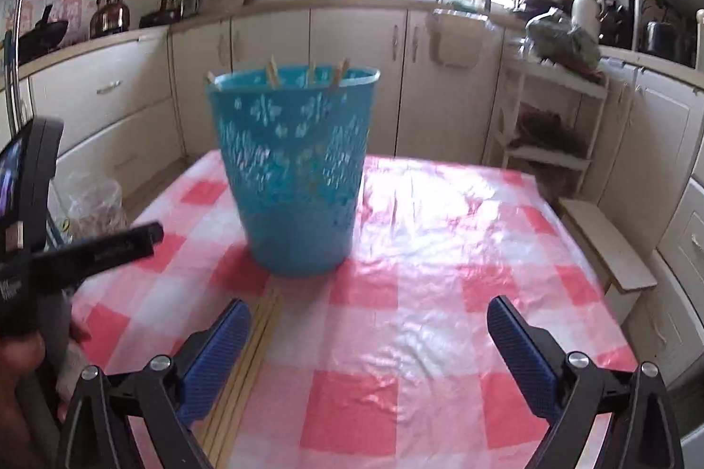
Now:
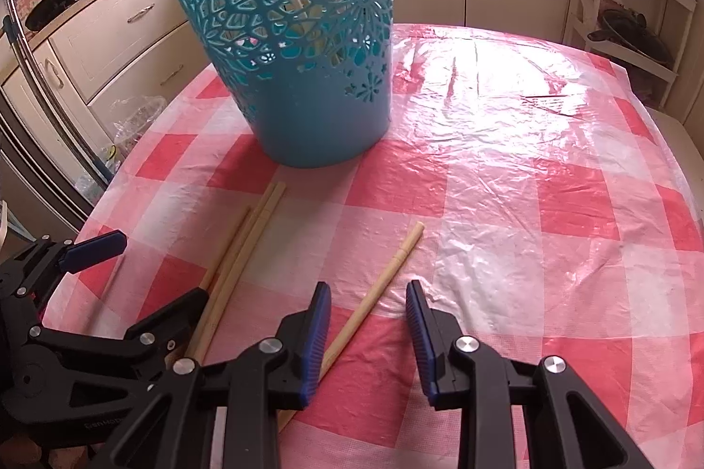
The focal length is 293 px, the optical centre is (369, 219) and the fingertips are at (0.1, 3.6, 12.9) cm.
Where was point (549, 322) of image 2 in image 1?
[479, 365]
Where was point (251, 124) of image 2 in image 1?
[250, 241]
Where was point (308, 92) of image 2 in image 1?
[308, 225]
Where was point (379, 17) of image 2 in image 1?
[357, 173]
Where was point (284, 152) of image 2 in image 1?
[278, 265]
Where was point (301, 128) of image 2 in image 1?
[296, 249]
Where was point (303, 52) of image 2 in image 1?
[311, 199]
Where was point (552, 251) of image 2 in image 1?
[475, 323]
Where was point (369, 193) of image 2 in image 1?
[345, 297]
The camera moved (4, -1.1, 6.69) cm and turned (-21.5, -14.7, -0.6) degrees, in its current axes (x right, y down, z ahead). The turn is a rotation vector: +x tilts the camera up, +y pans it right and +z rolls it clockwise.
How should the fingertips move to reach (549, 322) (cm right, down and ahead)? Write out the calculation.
In image 1: (479, 365)
Lens distortion: too large to triangulate
Estimated depth: about 11.0 cm
Right of the camera: about 8.3 cm
Down from the camera: about 4.8 cm
Offset = (right, down, depth) - fingertips = (8.3, 4.8, 11.0) - (0.1, 3.6, 12.9) = (8.2, 1.2, -1.9) cm
Is that point where the fingertips would close? no
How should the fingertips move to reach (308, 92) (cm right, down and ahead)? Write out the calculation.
In image 1: (308, 225)
Lens distortion: small
Without the rotation = (308, 225) rotated by (21.5, 14.7, 0.6) degrees = (384, 111)
Shift in x = 384 - 308 = 76 px
Pixels from centre = 384 - 369 = 15 px
Depth = (focal length * move right - pixels from centre * move ahead) / shift = (293 * 4 - 15 * 6.69) / 76 = (1172 - 100.35) / 76 = 1071.65 / 76 = 14.1 cm
Right of the camera: about -3.2 cm
Down from the camera: about -6.7 cm
Offset = (right, down, depth) - fingertips = (-3.2, -6.7, 14.1) - (0.1, 3.6, 12.9) = (-3.3, -10.3, 1.2) cm
Is that point where the fingertips would close? no
